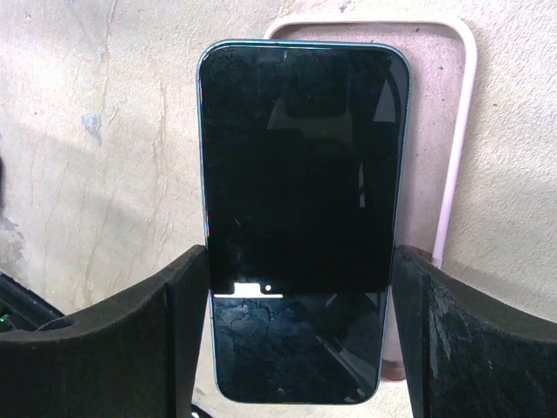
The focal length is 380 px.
From the end effector fingertips to the phone located at (302, 101) it is 6cm.
